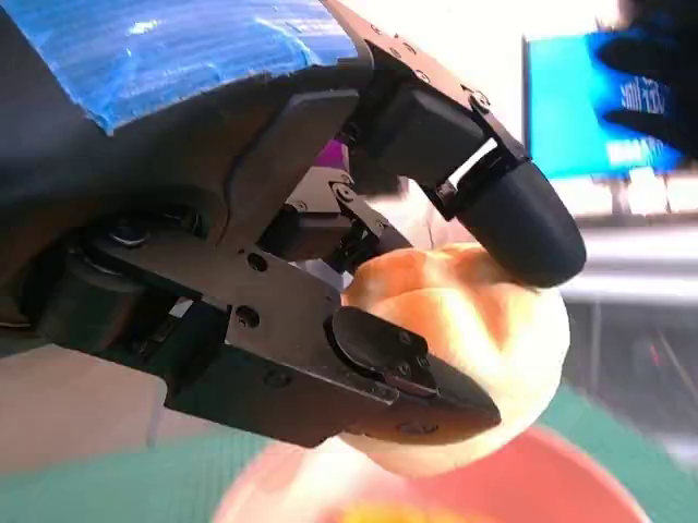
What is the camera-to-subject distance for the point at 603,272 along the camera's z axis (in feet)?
2.750

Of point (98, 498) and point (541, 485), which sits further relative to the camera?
point (98, 498)

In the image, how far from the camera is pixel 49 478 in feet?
1.235

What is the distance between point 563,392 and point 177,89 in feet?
1.536

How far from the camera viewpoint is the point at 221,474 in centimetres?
36.8

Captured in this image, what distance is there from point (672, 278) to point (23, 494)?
1001mm

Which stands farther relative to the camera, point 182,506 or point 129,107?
point 182,506

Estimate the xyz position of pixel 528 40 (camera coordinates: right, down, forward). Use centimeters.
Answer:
(37.6, -46.5, 88.2)

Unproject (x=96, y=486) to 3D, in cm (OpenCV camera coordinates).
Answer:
(-21.5, 19.0, 36.2)

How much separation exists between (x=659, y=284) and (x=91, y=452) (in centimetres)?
94.1

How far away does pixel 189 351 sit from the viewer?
0.069m

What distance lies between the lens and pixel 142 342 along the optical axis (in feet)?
0.226

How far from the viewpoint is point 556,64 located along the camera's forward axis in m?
0.881

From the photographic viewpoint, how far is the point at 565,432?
36.9 centimetres

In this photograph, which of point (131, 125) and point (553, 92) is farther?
point (553, 92)

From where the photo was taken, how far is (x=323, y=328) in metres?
0.075

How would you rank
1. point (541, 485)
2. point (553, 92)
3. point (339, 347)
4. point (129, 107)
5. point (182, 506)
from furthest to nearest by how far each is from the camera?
1. point (553, 92)
2. point (182, 506)
3. point (541, 485)
4. point (339, 347)
5. point (129, 107)

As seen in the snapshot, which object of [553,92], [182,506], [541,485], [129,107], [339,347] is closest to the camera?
[129,107]

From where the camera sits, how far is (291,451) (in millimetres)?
252

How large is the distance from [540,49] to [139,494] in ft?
3.305

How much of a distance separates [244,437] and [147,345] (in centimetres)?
38.8

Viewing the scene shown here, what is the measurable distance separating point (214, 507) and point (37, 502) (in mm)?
152

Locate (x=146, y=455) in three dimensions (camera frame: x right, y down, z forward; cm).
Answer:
(-18.9, 18.0, 39.8)
